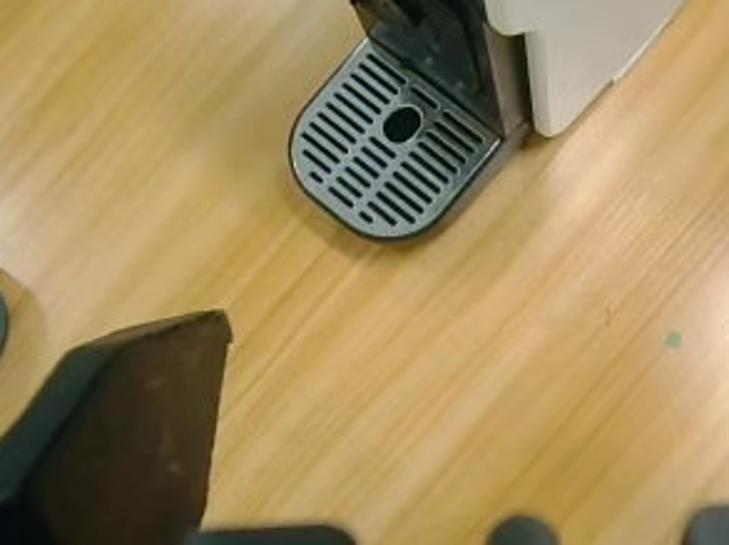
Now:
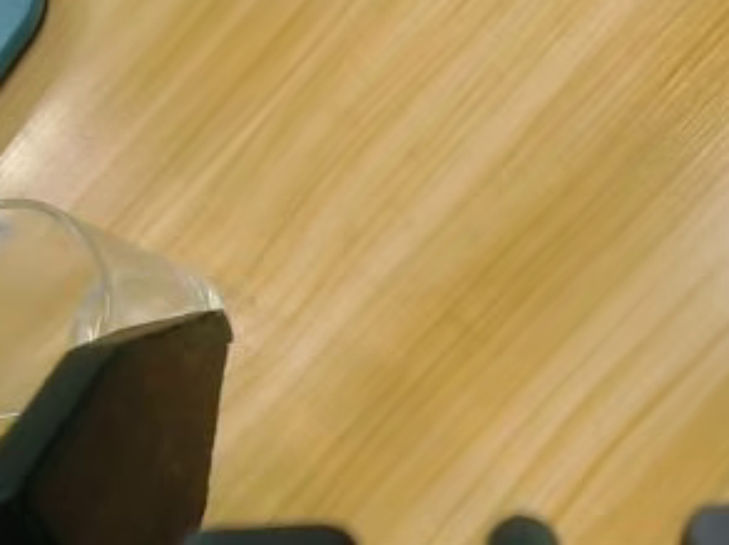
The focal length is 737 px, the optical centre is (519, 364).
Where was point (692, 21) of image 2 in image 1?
[599, 351]
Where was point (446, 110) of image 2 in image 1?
[385, 432]
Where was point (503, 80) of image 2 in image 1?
[435, 404]
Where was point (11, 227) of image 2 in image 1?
out of view
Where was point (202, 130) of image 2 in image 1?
hidden
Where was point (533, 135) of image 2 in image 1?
[464, 454]
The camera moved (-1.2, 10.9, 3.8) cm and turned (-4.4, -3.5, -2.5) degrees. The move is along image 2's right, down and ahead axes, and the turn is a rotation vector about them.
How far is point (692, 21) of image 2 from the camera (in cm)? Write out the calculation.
Same point in image 1: (599, 351)
Lens distortion: small
Corrected for the turn = (599, 351) rotated by (4.4, 3.5, 2.5) degrees = (647, 298)
Disparity in y = 298 − 21 = 277 px
Pixels from centre = 298 − 364 = -66 px
Depth = (focal length × move down − pixels from centre × move ahead) ÷ disparity = (737 × 10.9 − (-66) × 3.8) ÷ 277 = (8033.3 − (-250.8)) ÷ 277 = 8284.1 ÷ 277 = 29.9 cm
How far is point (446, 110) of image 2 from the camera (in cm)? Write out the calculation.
Same point in image 1: (385, 432)
Lens distortion: small
Corrected for the turn = (385, 432) rotated by (4.4, 3.5, 2.5) degrees = (430, 370)
Disparity in y = 370 − 110 = 260 px
Pixels from centre = 370 − 364 = 6 px
Depth = (focal length × move down − pixels from centre × move ahead) ÷ disparity = (737 × 10.9 − 6 × 3.8) ÷ 260 = (8033.3 − 22.8) ÷ 260 = 8010.5 ÷ 260 = 30.8 cm
